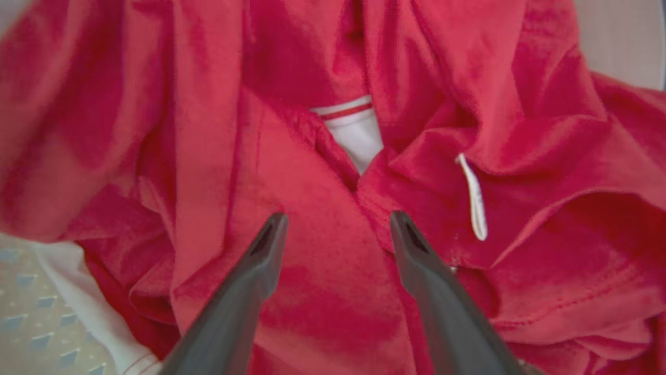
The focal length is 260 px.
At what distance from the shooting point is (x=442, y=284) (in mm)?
66

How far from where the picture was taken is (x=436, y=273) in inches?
2.73

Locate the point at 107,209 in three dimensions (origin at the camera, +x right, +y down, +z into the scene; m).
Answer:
(-0.117, 0.005, 0.127)

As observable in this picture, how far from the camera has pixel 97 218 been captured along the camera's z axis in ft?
0.412

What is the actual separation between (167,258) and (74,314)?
45 millimetres

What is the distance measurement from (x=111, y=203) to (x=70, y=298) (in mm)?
49

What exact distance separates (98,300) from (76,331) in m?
0.016

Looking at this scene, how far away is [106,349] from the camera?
11.3 cm

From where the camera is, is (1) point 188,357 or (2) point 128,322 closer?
(1) point 188,357

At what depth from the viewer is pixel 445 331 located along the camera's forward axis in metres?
0.060

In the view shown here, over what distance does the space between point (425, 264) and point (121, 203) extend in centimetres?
14.9

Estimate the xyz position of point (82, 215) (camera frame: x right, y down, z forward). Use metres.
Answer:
(-0.129, 0.008, 0.123)

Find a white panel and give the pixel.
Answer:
(354, 129)

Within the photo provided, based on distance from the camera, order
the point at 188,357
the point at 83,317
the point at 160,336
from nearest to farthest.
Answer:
1. the point at 188,357
2. the point at 83,317
3. the point at 160,336

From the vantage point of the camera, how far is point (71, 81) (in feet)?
0.344

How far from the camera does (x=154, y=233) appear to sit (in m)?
0.134

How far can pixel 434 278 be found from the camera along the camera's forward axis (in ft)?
0.224
